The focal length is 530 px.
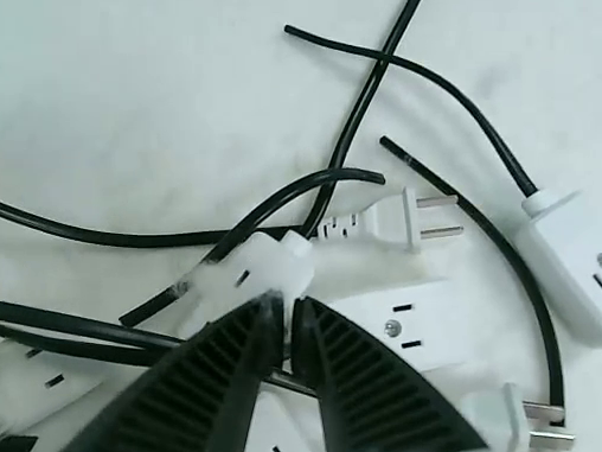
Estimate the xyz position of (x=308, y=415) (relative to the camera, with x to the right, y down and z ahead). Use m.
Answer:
(0.003, 0.066, 0.184)

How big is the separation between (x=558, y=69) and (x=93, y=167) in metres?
0.195

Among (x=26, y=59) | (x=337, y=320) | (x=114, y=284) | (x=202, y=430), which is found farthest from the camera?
(x=26, y=59)

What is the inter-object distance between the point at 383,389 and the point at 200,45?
0.614 ft

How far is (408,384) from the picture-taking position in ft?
0.323

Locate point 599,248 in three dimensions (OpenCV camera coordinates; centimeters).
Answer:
(9.9, 0.7, 17.4)

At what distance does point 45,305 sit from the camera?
20.7 cm

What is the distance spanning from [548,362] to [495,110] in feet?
0.328

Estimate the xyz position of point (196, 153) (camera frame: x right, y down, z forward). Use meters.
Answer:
(-0.043, -0.030, 0.222)

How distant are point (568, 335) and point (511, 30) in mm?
128

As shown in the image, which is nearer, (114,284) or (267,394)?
(267,394)

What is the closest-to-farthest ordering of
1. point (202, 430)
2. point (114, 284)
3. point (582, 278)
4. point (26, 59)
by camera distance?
point (202, 430) < point (582, 278) < point (114, 284) < point (26, 59)

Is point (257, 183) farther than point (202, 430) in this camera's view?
Yes

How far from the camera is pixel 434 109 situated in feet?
0.716

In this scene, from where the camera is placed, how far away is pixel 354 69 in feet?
0.747

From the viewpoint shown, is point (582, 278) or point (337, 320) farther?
point (582, 278)

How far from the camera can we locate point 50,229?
208 millimetres

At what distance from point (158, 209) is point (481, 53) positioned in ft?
0.485

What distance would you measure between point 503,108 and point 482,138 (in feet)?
0.052

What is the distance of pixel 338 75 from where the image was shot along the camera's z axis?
22.8 centimetres

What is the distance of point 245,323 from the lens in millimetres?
125

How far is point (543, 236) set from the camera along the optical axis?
0.177 m

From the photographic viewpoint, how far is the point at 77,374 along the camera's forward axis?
0.175 metres
